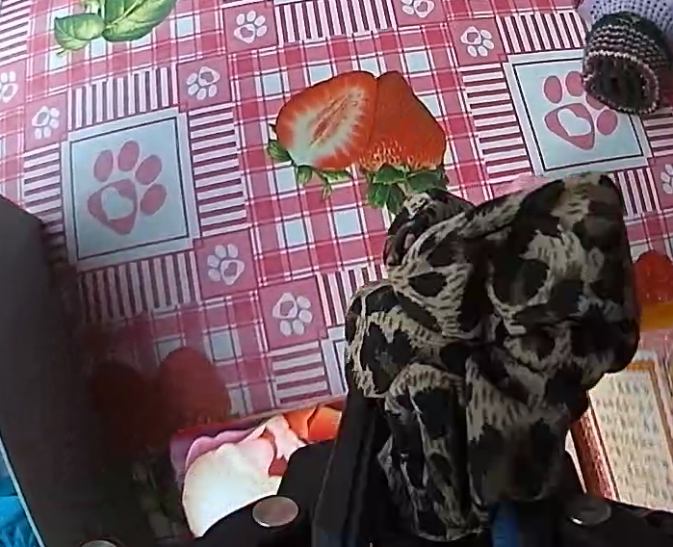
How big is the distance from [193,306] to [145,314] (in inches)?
0.98

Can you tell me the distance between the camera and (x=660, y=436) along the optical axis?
0.15 meters

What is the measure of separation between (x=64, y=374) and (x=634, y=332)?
245 mm

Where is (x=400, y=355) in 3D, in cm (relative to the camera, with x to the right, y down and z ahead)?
(1.0, 1.3, 9.2)

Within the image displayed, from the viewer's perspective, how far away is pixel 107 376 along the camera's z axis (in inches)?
10.88

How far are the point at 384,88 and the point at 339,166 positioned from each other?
1.95 inches

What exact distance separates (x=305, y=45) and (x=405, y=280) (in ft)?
0.80

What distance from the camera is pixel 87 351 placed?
0.912ft

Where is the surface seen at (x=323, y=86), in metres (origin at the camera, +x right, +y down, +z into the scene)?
(-0.009, -0.096, 0.297)

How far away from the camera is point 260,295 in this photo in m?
0.28

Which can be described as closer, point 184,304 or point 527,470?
point 527,470

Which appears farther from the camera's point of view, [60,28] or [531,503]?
[60,28]

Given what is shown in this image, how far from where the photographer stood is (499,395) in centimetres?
8.1

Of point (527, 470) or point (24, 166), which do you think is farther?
point (24, 166)

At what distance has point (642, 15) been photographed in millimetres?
258

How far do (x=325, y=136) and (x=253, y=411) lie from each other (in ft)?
0.45

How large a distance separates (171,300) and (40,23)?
0.619 ft

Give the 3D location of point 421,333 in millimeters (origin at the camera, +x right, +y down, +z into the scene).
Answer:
(13, 9, 89)

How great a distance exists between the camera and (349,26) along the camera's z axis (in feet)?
0.99

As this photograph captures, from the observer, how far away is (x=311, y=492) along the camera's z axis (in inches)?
3.46

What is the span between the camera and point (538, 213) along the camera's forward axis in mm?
85
